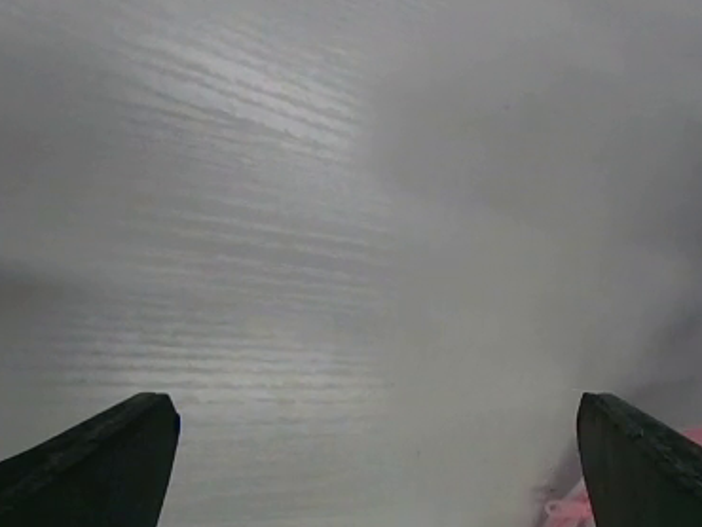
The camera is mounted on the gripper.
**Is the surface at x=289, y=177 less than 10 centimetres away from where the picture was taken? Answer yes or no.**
No

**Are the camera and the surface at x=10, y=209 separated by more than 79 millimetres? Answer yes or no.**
Yes

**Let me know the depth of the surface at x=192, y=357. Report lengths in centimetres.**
I'd say 19.8 centimetres.

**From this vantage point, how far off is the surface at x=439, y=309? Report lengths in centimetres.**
Its depth is about 23.7 centimetres.

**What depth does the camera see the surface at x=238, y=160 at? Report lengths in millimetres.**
193 millimetres.

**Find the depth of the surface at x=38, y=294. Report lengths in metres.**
Somewhere near 0.176 metres.

